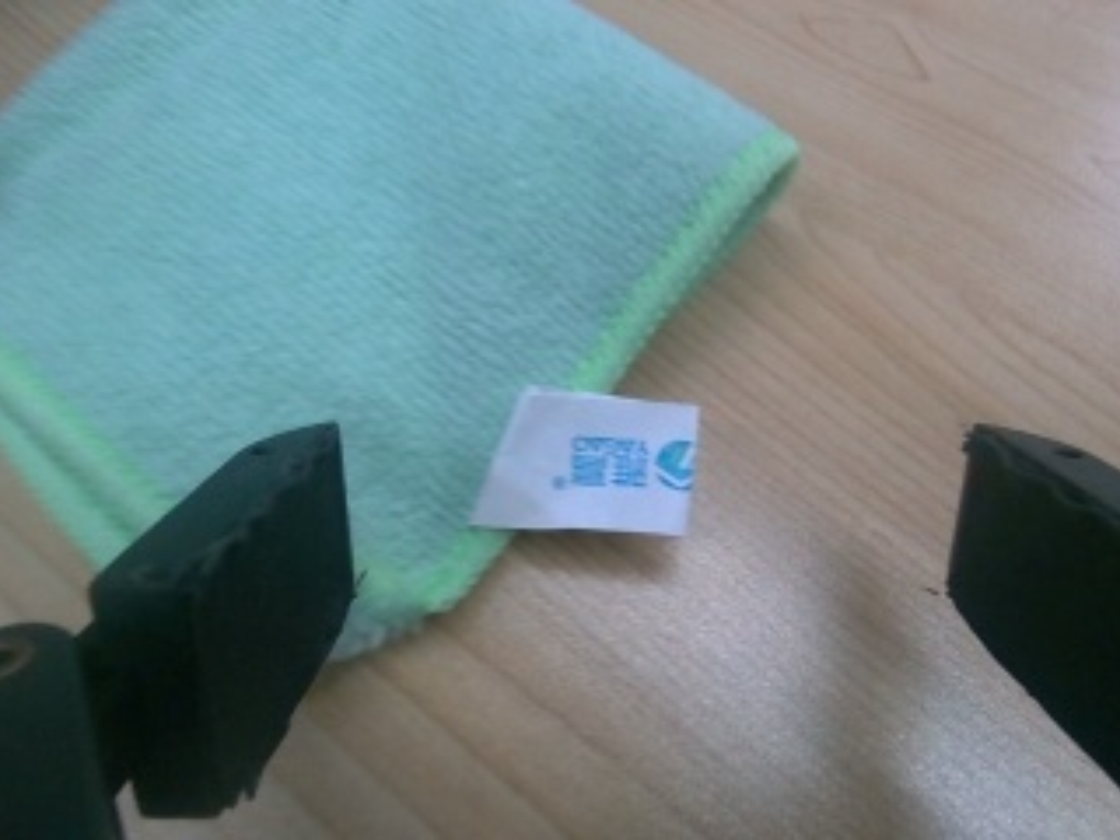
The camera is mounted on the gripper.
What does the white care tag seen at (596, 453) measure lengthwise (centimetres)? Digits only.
2.9
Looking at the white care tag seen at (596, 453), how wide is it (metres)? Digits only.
0.019
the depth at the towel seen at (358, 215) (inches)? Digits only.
5.2
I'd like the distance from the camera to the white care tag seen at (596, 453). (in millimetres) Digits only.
111
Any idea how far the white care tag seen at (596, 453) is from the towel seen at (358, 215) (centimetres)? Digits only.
6.0
